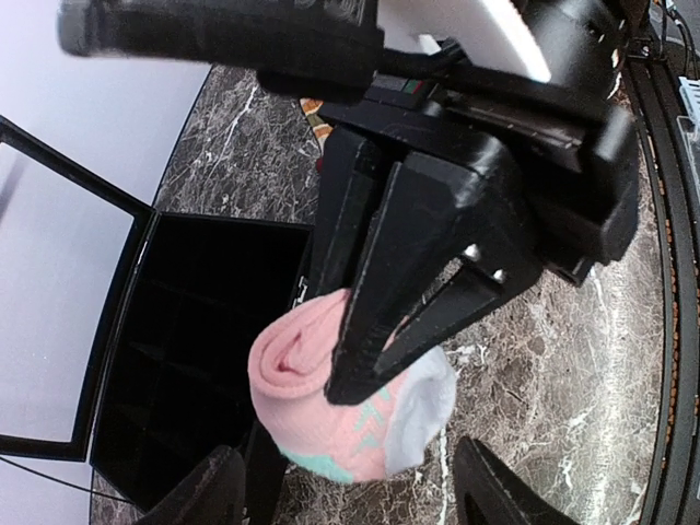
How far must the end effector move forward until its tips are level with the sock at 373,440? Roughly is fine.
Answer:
Roughly 3 cm
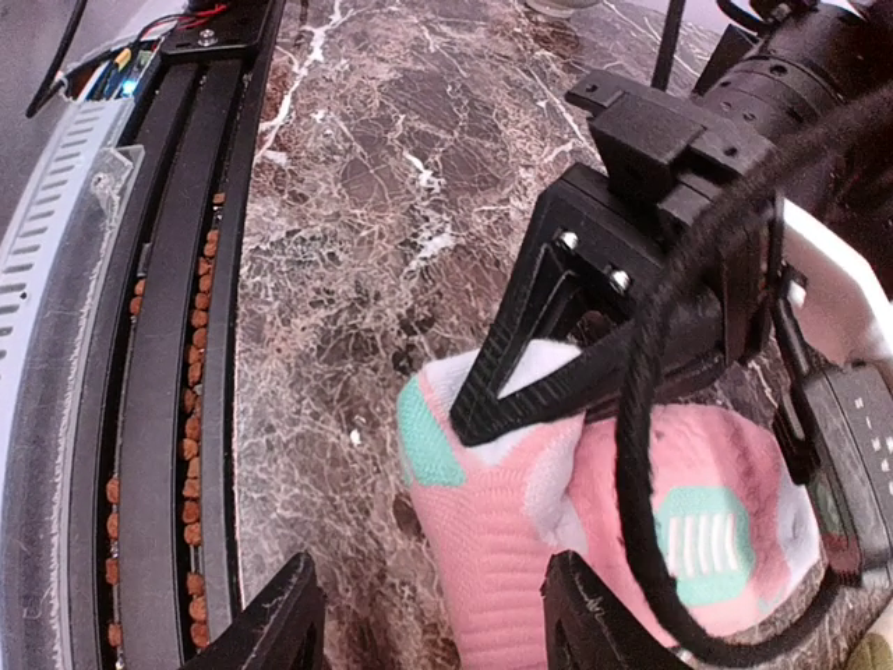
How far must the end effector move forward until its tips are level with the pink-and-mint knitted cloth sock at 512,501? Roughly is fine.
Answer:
Roughly 2 cm
